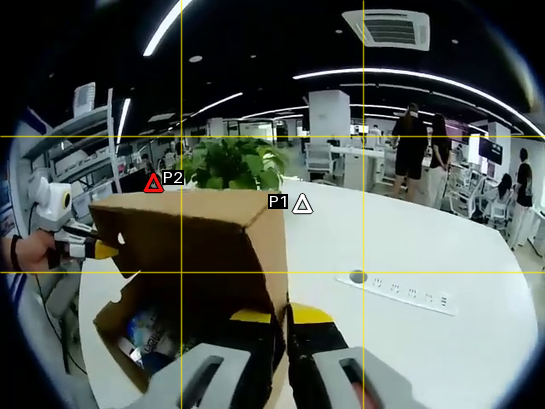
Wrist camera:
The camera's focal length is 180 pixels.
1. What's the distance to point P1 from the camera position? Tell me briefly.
Roughly 29.0 inches.
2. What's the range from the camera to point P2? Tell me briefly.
Close to 159.1 inches.
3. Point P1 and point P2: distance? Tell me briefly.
Estimated: 196.2 inches.
